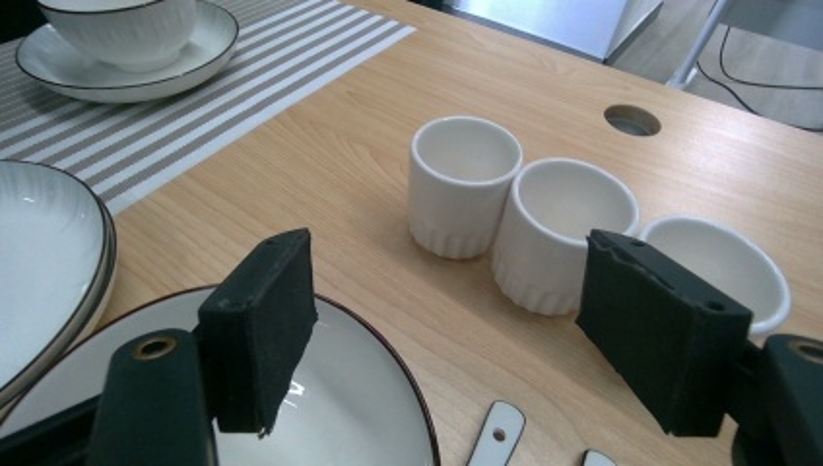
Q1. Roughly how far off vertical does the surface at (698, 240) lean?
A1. 15°.

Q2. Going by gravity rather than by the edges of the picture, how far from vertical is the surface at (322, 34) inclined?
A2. 90°.

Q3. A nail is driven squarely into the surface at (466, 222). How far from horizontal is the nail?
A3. 1°.

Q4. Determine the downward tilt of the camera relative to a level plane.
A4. 49°.

